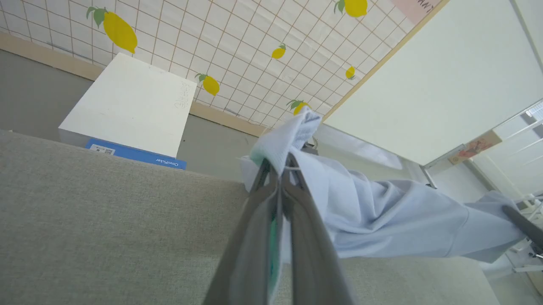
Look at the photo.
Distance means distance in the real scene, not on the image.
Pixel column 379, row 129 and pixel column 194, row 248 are 121.6 cm apart.
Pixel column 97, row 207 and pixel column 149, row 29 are 52.3 cm apart.
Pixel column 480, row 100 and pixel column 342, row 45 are 100.8 cm apart.
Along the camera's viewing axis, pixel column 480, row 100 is 104.0 cm out.
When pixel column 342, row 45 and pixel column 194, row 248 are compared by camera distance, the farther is pixel column 342, row 45.
